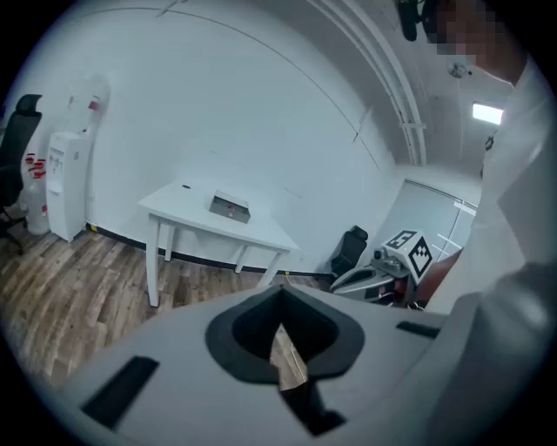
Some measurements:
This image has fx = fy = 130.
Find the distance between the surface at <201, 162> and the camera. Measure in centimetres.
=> About 83.7 cm.
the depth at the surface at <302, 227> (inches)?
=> About 59.0 in.
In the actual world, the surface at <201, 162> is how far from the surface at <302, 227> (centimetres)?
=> About 118.3 cm.
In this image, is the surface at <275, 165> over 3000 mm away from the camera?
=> No.
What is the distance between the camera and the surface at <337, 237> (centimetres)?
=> About 187.2 cm.
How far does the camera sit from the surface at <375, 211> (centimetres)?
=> About 211.1 cm.
